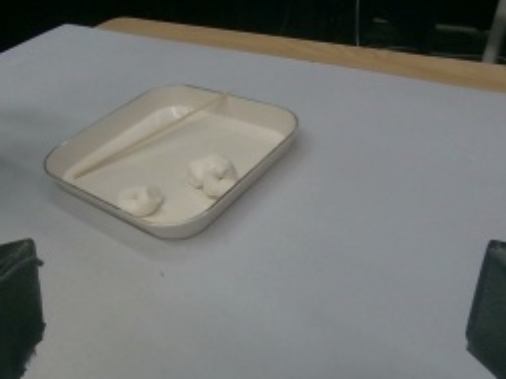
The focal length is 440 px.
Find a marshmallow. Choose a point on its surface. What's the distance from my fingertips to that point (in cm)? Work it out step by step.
Where the fingertips would meet: at (243, 257), depth ~ 11.2 cm
Marshmallow: at (210, 174), depth ~ 28.5 cm
Ahead = object depth - fingertip depth = 28.5 - 11.2 = 17.3 cm
Right of the fingertips ~ -0.8 cm
Down from the fingertips ~ -4.4 cm
Distance = sqrt(ahead**2 + right**2 + down**2) = sqrt(17.3**2 + (-0.8)**2 + (-4.4)**2) = 17.9 cm
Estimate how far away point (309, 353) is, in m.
0.201
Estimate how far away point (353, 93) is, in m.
0.372
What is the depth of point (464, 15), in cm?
159.3
